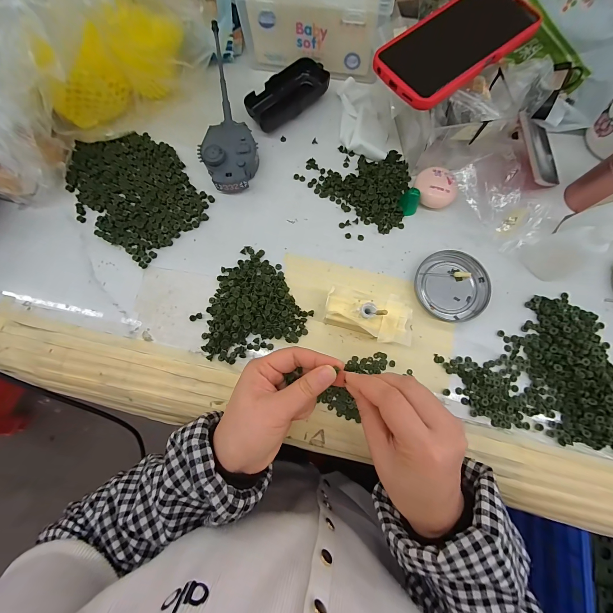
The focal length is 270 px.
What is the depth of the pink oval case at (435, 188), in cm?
31.8
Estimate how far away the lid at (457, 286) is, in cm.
30.4
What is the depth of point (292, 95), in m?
0.340
